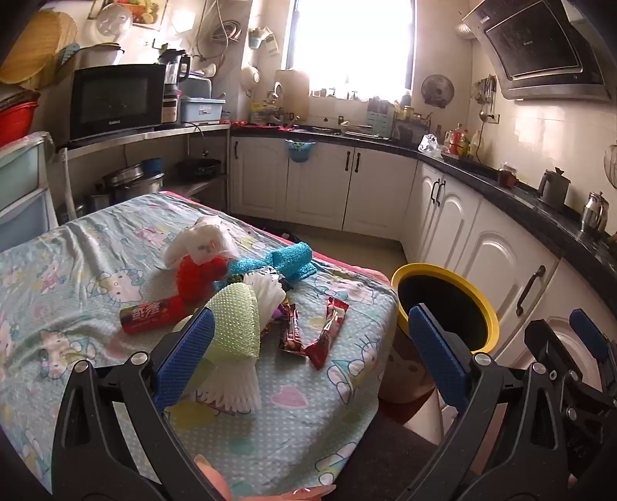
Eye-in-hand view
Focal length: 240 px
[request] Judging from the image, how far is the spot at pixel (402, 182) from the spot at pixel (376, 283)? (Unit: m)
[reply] 1.23
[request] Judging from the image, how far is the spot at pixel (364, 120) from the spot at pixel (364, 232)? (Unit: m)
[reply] 0.96
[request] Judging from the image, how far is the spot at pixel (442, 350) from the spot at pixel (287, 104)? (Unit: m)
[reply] 2.06
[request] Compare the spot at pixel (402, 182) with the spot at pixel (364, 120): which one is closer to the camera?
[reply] spot at pixel (402, 182)
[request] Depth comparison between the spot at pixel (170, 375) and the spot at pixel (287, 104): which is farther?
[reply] spot at pixel (287, 104)
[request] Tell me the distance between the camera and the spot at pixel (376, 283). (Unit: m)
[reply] 0.38
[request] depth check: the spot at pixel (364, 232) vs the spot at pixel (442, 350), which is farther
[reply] spot at pixel (364, 232)
